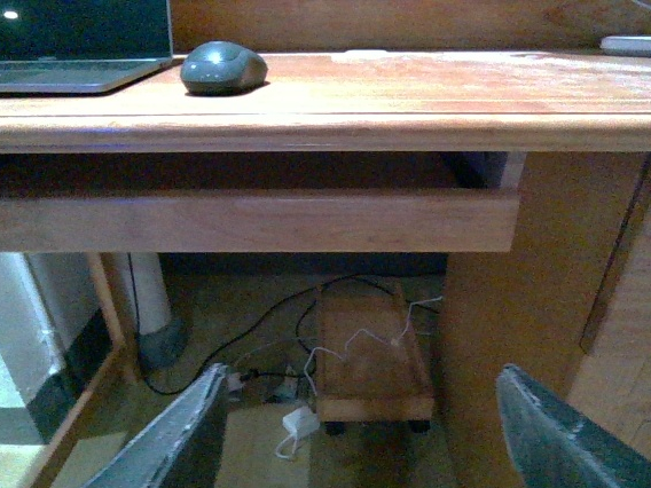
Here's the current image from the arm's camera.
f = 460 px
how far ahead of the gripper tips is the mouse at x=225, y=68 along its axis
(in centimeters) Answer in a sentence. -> Along the gripper's pointing direction, the mouse at x=225, y=68 lies ahead of the fingertips by 34.0 centimeters.
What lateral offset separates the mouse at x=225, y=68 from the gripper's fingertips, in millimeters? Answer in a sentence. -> The lateral move that lines the hand up with the mouse at x=225, y=68 is 90 millimeters left.
